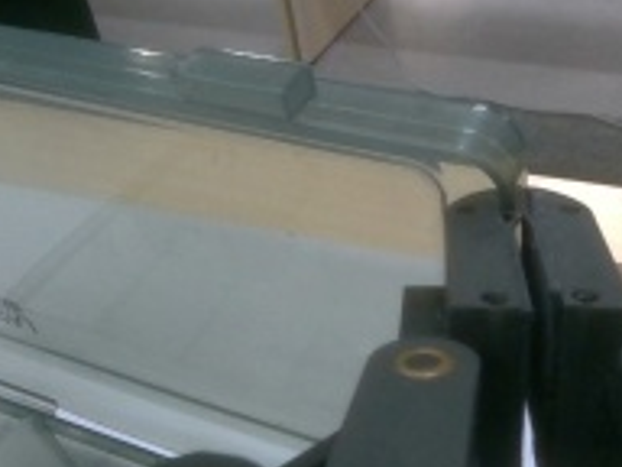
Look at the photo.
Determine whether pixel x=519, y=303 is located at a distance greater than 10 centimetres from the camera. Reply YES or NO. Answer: NO
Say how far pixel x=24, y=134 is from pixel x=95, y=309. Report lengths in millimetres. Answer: They're about 60 millimetres apart.
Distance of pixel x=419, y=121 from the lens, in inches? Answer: Maybe 4.7 inches.
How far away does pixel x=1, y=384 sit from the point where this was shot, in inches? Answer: About 10.1 inches from the camera.
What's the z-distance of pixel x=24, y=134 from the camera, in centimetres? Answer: Approximately 18.6 centimetres.
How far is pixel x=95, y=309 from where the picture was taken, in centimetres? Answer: 22.4 centimetres.
